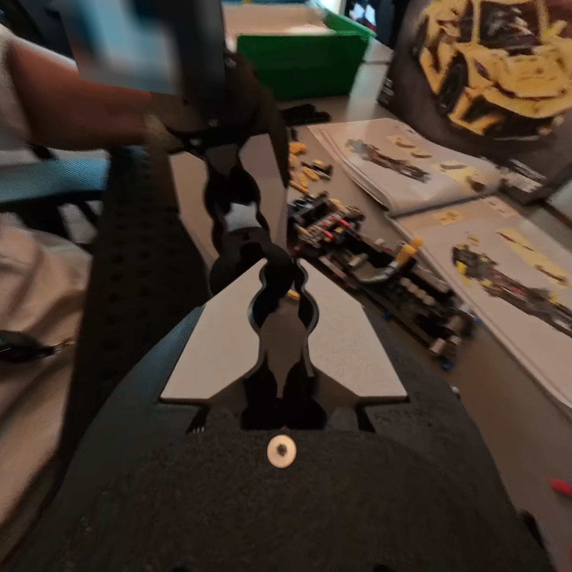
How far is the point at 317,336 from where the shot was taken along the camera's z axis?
0.08m

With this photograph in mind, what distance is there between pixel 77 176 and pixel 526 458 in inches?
23.26

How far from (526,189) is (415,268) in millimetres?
293

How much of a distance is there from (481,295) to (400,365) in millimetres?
258

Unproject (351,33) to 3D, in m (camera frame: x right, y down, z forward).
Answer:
(0.123, -0.472, 0.449)

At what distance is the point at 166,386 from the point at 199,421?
14mm

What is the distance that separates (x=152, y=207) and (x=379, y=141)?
1.315 ft

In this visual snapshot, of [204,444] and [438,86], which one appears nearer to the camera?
[204,444]

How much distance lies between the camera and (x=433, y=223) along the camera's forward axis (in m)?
0.32

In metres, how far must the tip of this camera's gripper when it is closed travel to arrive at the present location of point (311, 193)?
0.22

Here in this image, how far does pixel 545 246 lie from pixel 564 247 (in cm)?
3.1

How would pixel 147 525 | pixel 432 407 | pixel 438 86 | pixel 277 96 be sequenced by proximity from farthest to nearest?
1. pixel 277 96
2. pixel 438 86
3. pixel 432 407
4. pixel 147 525

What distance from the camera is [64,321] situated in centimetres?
21.0

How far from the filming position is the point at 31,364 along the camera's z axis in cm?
17.3

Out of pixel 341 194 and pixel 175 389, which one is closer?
pixel 175 389

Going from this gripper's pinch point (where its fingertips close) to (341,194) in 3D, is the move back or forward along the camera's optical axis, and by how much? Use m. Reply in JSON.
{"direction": "forward", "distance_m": 0.191}

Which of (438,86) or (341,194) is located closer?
(341,194)

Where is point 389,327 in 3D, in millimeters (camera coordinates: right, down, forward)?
(100, 40, 232)

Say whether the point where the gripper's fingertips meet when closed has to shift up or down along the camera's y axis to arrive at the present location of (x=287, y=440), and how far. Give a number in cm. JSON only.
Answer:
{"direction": "down", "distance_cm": 4.8}

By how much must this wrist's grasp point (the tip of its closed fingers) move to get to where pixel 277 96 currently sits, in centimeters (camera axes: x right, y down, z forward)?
(-1.7, -37.7, 34.5)

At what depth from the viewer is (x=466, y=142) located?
1.318ft

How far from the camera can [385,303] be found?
9.25 inches

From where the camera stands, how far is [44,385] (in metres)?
0.17

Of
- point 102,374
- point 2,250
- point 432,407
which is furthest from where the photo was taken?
point 2,250

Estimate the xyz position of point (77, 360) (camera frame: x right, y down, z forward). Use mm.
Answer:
(-151, 54, 174)

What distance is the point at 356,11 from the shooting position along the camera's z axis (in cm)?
263.1

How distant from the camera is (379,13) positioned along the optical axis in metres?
1.18
